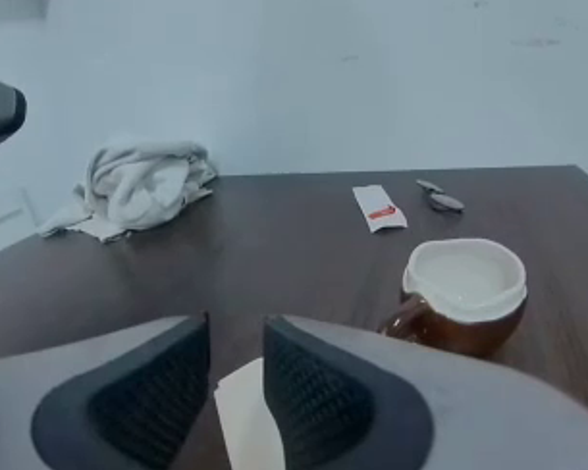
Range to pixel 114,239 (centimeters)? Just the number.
53.3

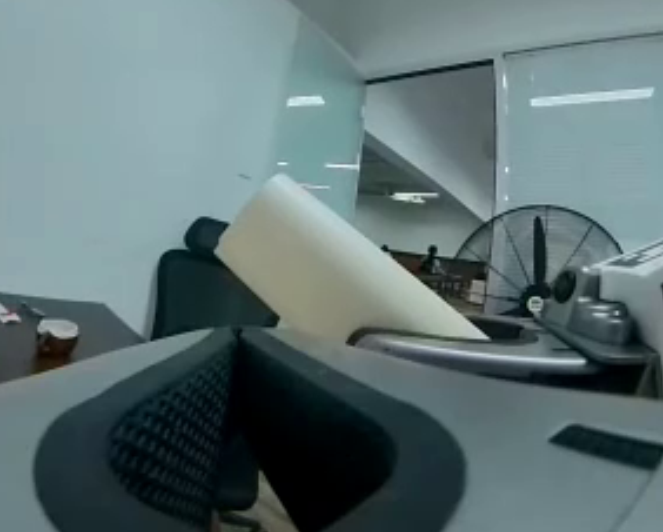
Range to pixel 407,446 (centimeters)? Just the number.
6.6

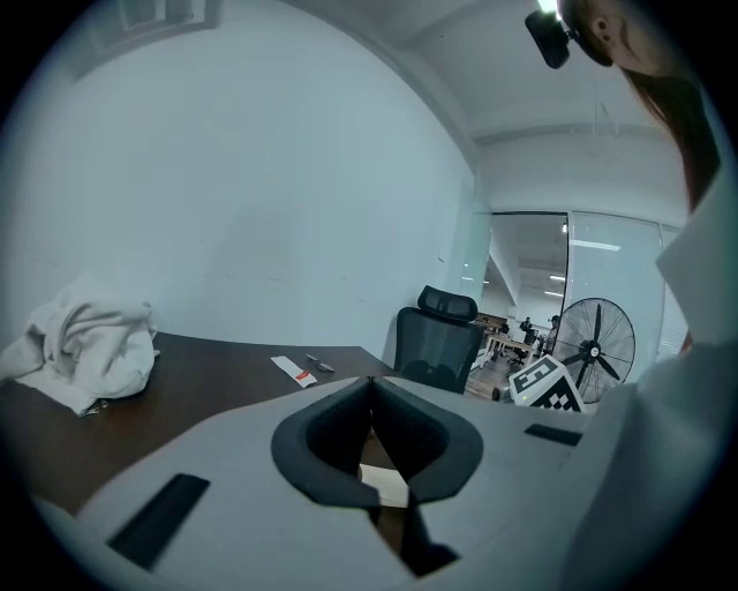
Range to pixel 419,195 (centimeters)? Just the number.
101.3

